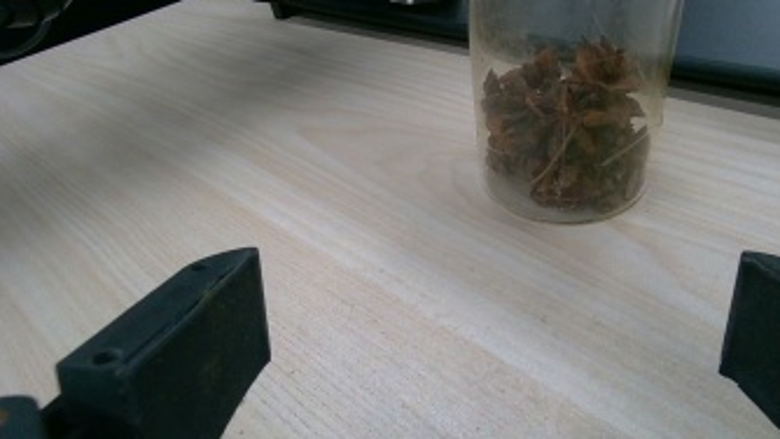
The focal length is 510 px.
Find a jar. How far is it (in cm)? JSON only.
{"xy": [575, 12], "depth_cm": 14.0}
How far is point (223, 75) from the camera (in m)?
0.311
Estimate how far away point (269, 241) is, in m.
0.192
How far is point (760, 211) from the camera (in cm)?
17.6
